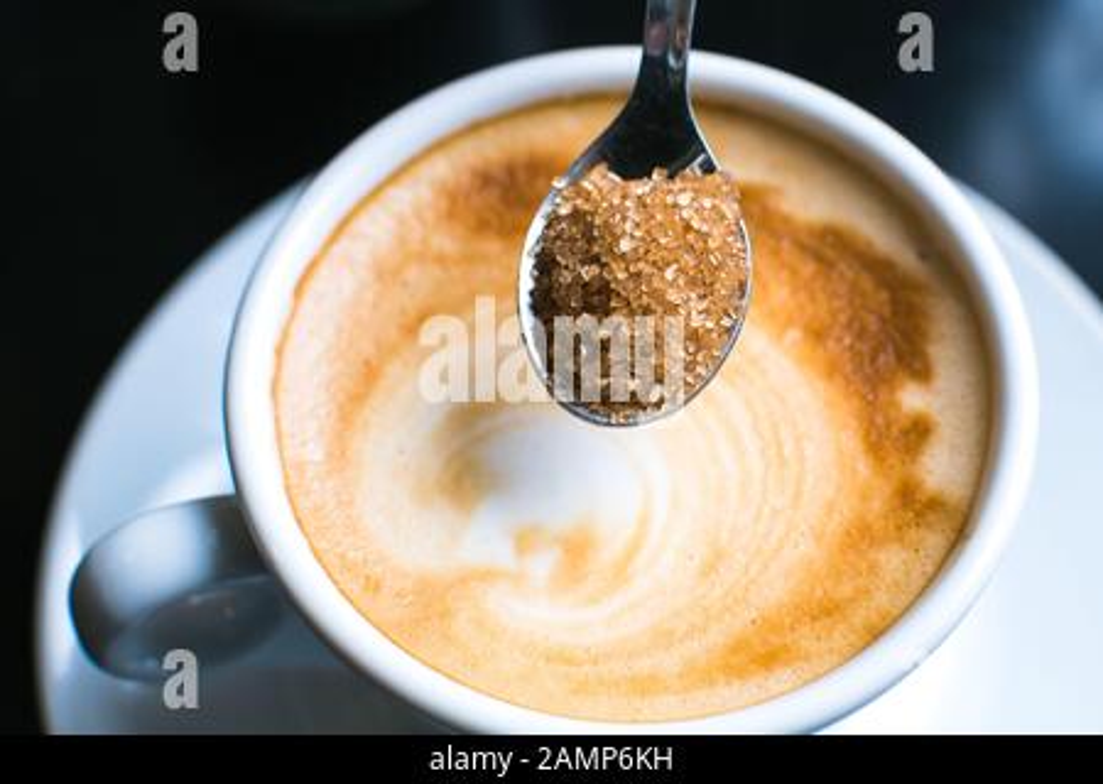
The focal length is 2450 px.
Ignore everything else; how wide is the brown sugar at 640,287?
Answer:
The physical width of the brown sugar at 640,287 comes out to 0.024 m.
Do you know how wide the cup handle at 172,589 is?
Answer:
The width of the cup handle at 172,589 is 0.022 m.
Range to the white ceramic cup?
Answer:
The camera is separated from the white ceramic cup by 0.266 m.
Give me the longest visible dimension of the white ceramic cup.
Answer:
The physical length of the white ceramic cup comes to roughly 0.110 m.
